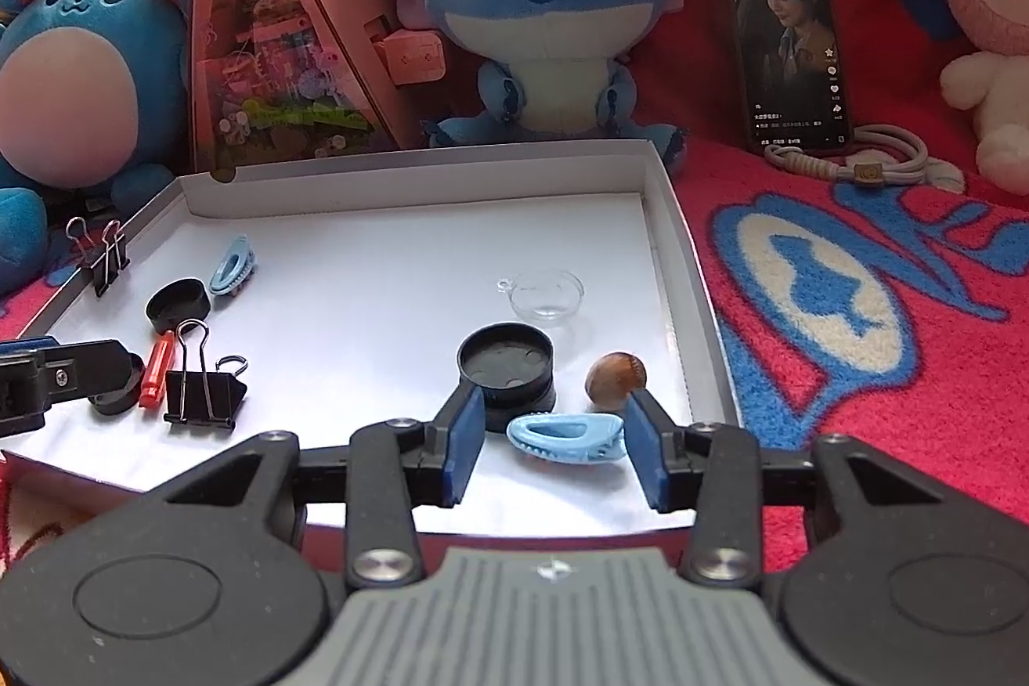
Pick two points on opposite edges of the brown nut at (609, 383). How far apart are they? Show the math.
True span ≈ 2.1 cm
Opposite edges: (591, 401), (637, 357)
Apparent span = sqrt((637 - 591)^2 + (401 - 357)^2) = 64 px
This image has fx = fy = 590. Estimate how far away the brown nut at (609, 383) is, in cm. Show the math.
Distance from the camera = focal length * true span / apparent span = 590 * 2.1 / 64 = 19.4 cm
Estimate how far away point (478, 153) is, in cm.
31.3
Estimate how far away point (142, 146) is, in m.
0.347
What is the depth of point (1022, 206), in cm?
29.1
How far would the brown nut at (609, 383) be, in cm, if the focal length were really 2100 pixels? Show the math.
Distance from the camera = focal length * true span / apparent span = 2100 * 2.1 / 64 = 68.9 cm
